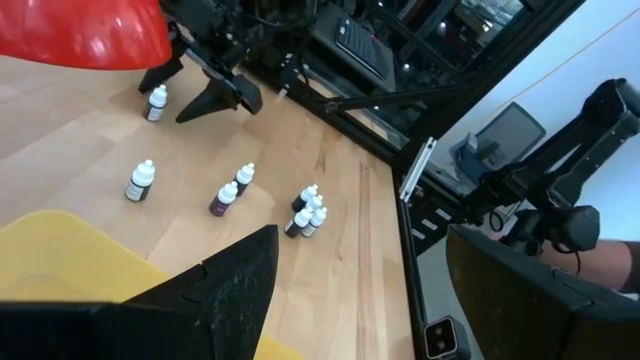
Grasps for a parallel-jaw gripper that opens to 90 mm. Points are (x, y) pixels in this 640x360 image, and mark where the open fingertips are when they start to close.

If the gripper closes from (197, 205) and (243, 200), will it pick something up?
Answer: Yes

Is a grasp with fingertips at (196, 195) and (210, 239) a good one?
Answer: No

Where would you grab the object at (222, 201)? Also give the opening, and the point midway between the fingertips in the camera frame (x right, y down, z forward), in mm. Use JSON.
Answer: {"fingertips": [[206, 192], [236, 211]], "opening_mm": 38, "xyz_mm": [-112, 20, 357]}

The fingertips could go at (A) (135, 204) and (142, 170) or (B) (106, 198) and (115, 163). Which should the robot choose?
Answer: A

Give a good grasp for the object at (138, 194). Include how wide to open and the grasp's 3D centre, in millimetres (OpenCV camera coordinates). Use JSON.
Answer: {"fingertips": [[124, 177], [149, 197]], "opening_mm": 30, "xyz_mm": [-178, 4, 307]}

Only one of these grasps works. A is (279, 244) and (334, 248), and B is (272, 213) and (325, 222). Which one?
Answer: B

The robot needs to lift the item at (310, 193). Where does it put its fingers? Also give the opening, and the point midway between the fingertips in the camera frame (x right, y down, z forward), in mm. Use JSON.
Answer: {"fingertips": [[291, 191], [315, 238]], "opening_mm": 76, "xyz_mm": [-27, 40, 428]}

